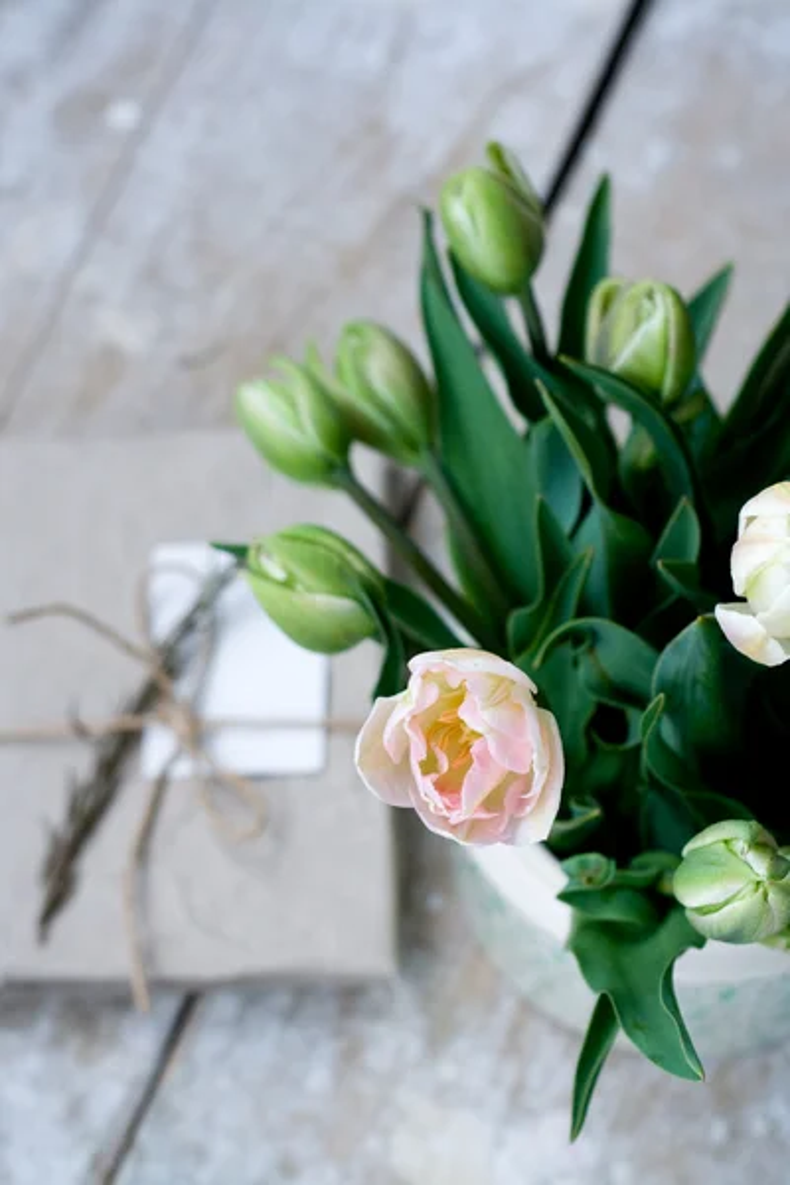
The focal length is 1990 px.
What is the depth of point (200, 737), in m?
0.845
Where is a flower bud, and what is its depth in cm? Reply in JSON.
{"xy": [494, 222], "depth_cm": 59.3}
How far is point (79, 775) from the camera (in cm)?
84.2
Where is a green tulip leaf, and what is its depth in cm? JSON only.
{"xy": [476, 435], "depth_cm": 65.8}
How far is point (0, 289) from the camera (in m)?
1.005
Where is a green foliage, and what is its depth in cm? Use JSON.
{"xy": [587, 271], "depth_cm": 65.7}
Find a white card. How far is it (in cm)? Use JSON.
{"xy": [237, 676], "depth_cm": 85.8}
